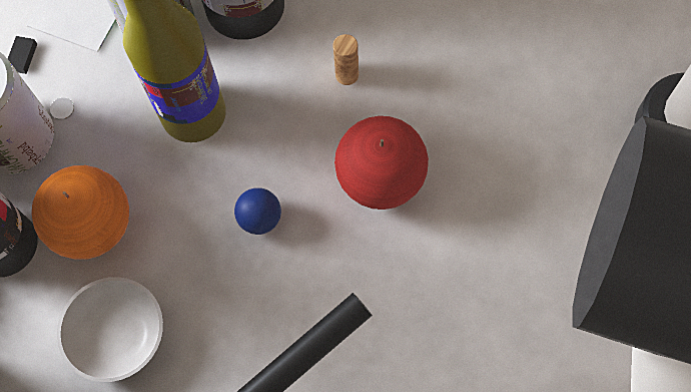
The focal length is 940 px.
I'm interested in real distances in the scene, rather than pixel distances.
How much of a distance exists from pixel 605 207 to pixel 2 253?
600 mm

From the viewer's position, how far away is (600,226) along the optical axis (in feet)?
0.93

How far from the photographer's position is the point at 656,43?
86.7cm

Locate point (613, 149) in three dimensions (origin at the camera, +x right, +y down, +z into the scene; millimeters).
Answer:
(238, -41, 832)

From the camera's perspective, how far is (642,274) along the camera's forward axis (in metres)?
0.24

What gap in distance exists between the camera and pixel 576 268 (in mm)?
795

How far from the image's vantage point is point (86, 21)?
0.89 meters

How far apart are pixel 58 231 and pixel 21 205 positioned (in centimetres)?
9.8

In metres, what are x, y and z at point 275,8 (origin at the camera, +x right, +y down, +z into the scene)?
(-0.064, -0.172, 0.864)

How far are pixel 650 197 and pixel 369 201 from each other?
53.8 cm

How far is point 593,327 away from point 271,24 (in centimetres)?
66.4

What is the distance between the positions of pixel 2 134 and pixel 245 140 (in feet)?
0.67

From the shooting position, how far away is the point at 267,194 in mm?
789

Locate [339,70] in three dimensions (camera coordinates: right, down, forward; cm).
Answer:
(-0.5, -11.2, 83.8)

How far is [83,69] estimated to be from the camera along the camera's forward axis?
0.88 m

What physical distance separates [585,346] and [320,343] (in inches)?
9.55

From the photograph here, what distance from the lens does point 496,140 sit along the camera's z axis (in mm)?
838

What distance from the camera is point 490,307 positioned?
0.79 m
